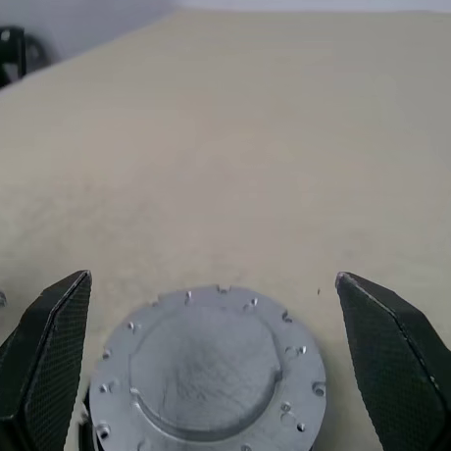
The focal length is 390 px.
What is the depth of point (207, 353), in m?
0.125
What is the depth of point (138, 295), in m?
0.207
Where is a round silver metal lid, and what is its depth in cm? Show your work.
Position in the image: (209, 381)
Endpoints: (92, 374), (325, 374)
Apparent span = 325 - 92 = 233 px
Real span ≈ 7.5 cm
Depth = focal length * real span / apparent span = 390 * 7.5 / 233 = 12.6 cm
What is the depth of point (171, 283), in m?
0.209
